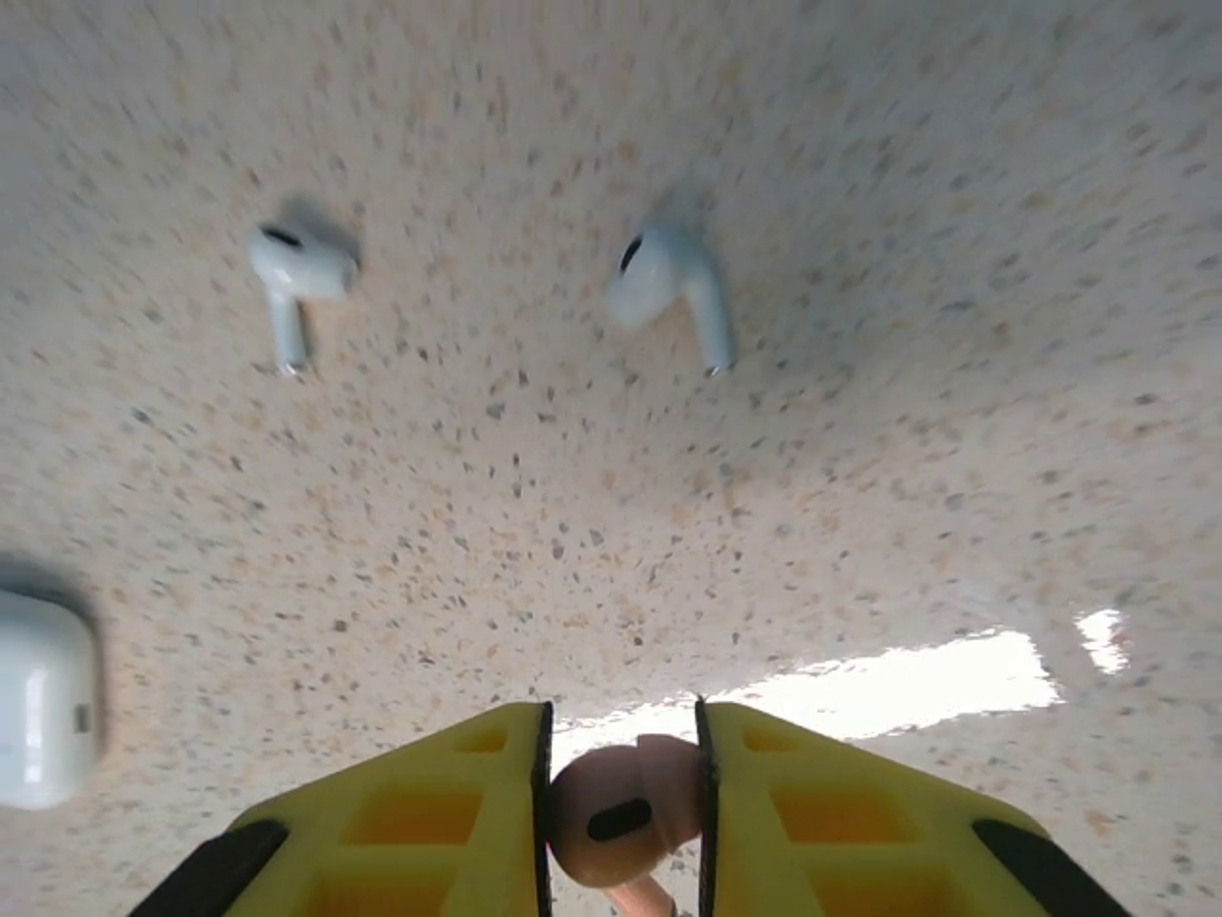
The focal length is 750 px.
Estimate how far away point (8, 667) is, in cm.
19.0
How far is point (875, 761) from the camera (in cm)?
7.2
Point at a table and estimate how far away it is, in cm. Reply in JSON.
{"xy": [858, 478], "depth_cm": 15.2}
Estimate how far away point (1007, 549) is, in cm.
14.8
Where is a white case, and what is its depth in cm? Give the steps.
Location: (41, 721)
Endpoints: (50, 600), (50, 805)
Size in the image = 805 - 600 = 205 px
True size ≈ 5.6 cm
Distance = focal length * true size / size in the image = 750 * 5.6 / 205 = 20.5 cm
